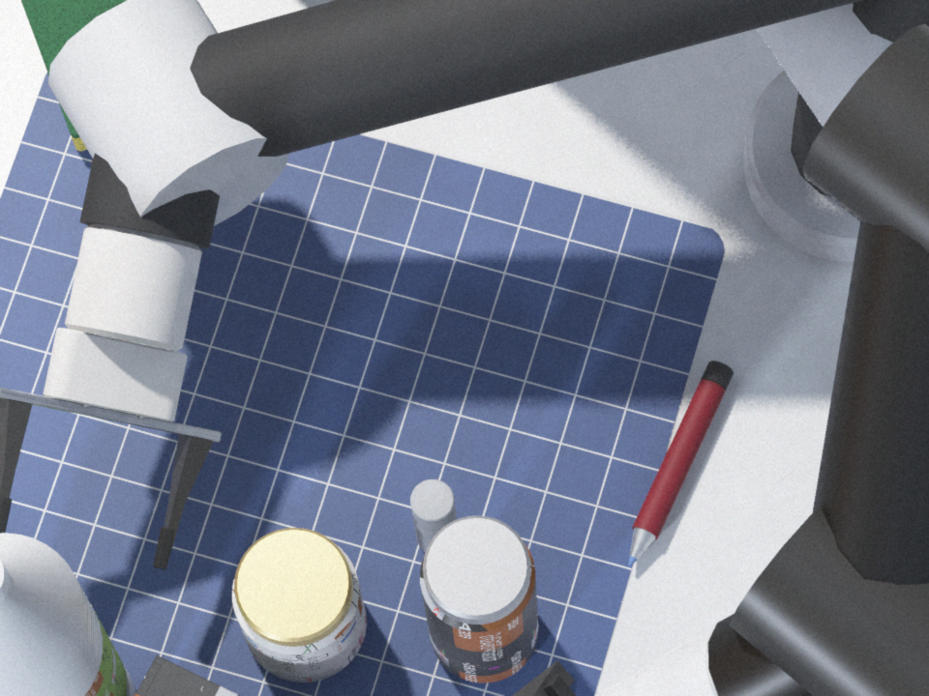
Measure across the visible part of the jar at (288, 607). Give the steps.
Actual span ~ 7.2 cm
Opposite edges: (238, 620), (360, 589)
Span in pixels = sqrt((360 - 238)**2 + (620 - 589)**2) = 126 px
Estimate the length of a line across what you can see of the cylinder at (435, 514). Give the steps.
Actual span ~ 2.4 cm
Opposite edges: (413, 518), (455, 511)
Span in pixels = sqrt((455 - 413)**2 + (518 - 511)**2) = 43 px
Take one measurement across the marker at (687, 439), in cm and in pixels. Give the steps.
Actual span ~ 13.6 cm
Opposite edges: (629, 566), (722, 364)
Span in pixels = sqrt((722 - 629)**2 + (566 - 364)**2) = 222 px
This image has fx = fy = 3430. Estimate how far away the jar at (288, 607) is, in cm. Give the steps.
Distance from the camera = focal length * actual span / span in pixels = 3430 * 7.2 / 126 = 196.0 cm
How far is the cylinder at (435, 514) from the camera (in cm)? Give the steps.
Distance from the camera = focal length * actual span / span in pixels = 3430 * 2.4 / 43 = 191.4 cm
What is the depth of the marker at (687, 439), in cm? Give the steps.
Distance from the camera = focal length * actual span / span in pixels = 3430 * 13.6 / 222 = 210.1 cm
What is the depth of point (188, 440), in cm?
198.0
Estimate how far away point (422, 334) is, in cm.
209.4
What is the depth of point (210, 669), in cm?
203.1
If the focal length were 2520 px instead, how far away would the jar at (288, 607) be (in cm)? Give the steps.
Distance from the camera = focal length * actual span / span in pixels = 2520 * 7.2 / 126 = 144.0 cm
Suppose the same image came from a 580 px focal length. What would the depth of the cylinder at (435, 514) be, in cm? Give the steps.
Distance from the camera = focal length * actual span / span in pixels = 580 * 2.4 / 43 = 32.4 cm
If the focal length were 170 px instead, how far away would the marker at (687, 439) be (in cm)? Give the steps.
Distance from the camera = focal length * actual span / span in pixels = 170 * 13.6 / 222 = 10.4 cm
